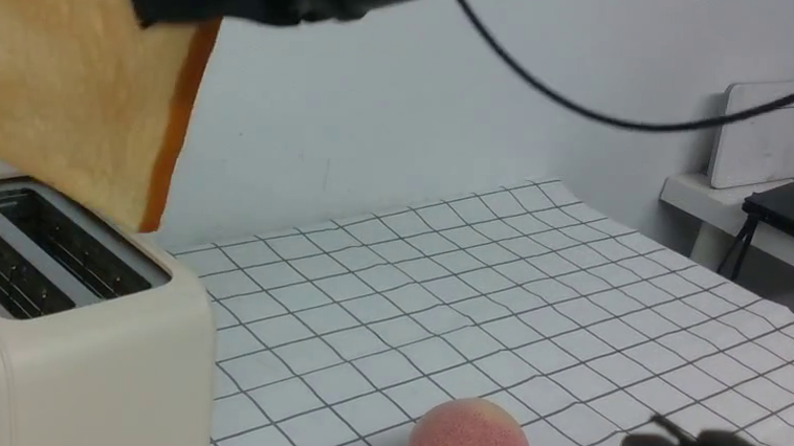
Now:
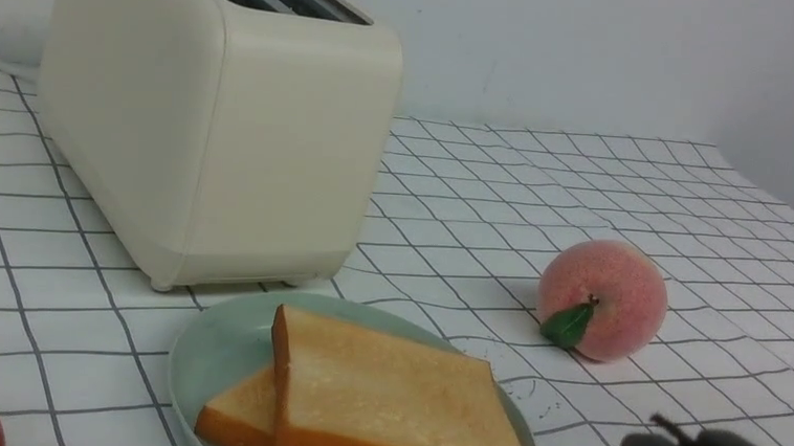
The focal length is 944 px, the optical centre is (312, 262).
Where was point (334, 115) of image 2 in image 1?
[149, 386]
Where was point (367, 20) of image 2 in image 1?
[163, 267]
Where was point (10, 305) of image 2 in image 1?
out of view
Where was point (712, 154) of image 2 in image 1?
[558, 192]
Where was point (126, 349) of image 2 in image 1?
out of view
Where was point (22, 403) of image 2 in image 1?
out of view
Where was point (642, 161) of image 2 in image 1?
[493, 218]
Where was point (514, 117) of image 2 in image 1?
[359, 213]
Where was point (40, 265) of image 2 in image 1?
out of view
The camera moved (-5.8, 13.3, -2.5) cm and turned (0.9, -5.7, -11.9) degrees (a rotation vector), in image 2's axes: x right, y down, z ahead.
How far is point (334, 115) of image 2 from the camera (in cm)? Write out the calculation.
In image 1: (149, 386)
Lens distortion: small
Without the rotation = (149, 386) rotated by (-0.9, 5.7, 11.9) degrees = (220, 373)
Parallax in y = 373 - 115 = 258 px
Pixels from centre = 373 - 262 = 111 px
Depth = (focal length × move down - pixels from centre × move ahead) / parallax = (944 × 13.3 - 111 × (-2.5)) / 258 = (12555.2 - (-277.5)) / 258 = 12832.7 / 258 = 49.7 cm
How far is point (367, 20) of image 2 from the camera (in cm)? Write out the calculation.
In image 1: (163, 267)
Lens distortion: small
Without the rotation = (163, 267) rotated by (-0.9, 5.7, 11.9) degrees = (258, 261)
Parallax in y = 261 - 20 = 241 px
Pixels from centre = 261 - 262 = -1 px
Depth = (focal length × move down - pixels from centre × move ahead) / parallax = (944 × 13.3 - (-1) × (-2.5)) / 241 = (12555.2 - 2.5) / 241 = 12552.7 / 241 = 52.1 cm
